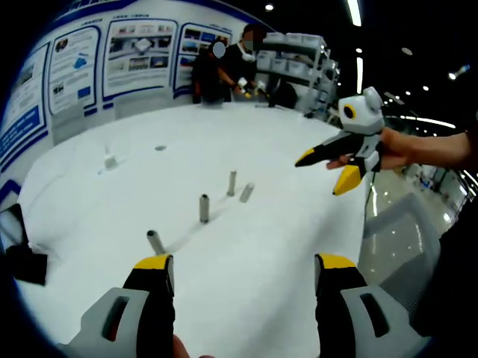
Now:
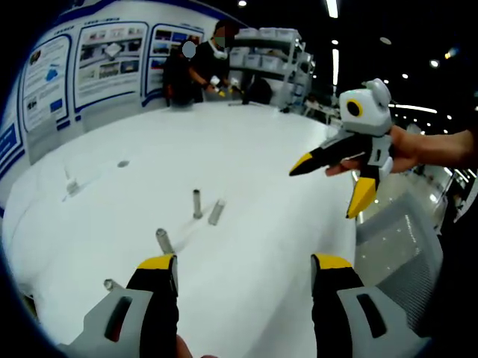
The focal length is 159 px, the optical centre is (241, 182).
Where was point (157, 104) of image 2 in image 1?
[184, 100]
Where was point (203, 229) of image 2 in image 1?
[234, 205]
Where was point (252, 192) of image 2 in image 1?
[276, 181]
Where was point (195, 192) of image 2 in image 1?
[232, 173]
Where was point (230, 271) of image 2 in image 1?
[255, 239]
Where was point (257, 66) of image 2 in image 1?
[283, 70]
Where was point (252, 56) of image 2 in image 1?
[278, 60]
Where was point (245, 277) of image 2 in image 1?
[267, 245]
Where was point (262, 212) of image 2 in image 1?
[284, 198]
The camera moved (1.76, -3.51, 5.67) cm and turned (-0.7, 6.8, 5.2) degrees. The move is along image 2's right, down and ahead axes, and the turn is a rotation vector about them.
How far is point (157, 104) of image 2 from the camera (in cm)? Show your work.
Same point in image 1: (184, 100)
Lens distortion: too large to triangulate
Depth: about 185.7 cm
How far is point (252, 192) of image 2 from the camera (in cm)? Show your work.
Same point in image 1: (276, 181)
Lens distortion: small
Corrected for the turn = (276, 181) rotated by (0.7, -6.8, -5.2) degrees = (256, 177)
Shift in y = 177 - 192 = -15 px
Pixels from centre = 177 - 182 = -5 px
Depth = (focal length * move down - pixels from centre * move ahead) / shift = (159 * (-3.51) - (-5) * 5.67) / (-15) = (-558.09 - (-28.35)) / (-15) = -529.74 / (-15) = 35.3 cm
